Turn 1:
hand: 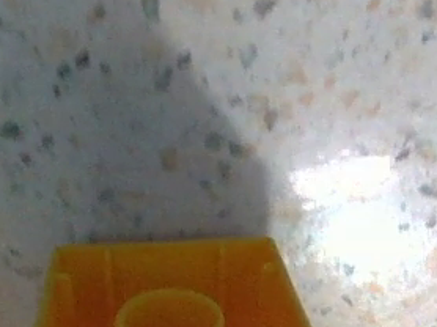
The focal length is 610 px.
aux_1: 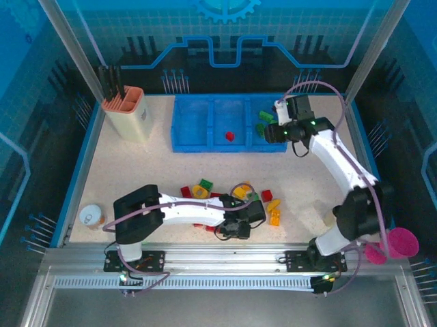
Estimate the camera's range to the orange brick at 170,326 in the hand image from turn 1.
approximately 3.3 inches

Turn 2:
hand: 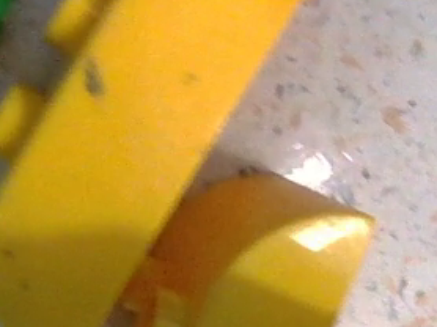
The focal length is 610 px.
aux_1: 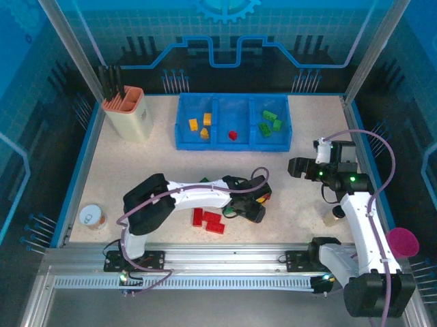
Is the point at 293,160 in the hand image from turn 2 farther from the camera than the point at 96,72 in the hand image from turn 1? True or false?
true

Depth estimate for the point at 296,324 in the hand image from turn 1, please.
approximately 2.9 inches

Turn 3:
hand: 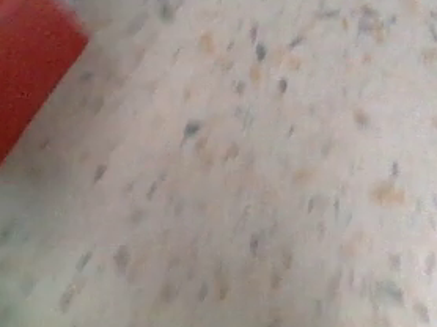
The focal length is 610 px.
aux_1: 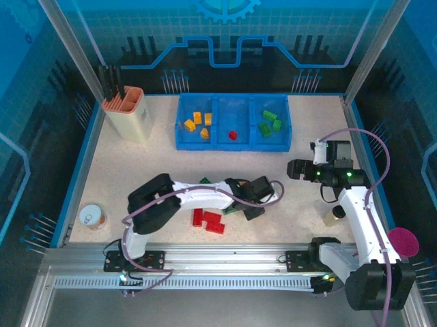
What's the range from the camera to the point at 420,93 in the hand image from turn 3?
approximately 4.2 inches

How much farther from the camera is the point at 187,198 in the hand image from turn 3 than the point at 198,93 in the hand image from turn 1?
0.8 inches

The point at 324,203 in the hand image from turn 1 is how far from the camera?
approximately 3.7 inches

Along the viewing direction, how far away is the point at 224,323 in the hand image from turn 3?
approximately 4.1 inches

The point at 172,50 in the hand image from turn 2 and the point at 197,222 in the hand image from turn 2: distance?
approximately 1.2 inches

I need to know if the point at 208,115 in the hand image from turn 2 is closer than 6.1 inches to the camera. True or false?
true

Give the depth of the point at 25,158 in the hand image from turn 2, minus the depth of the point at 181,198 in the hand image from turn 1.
-0.8 inches

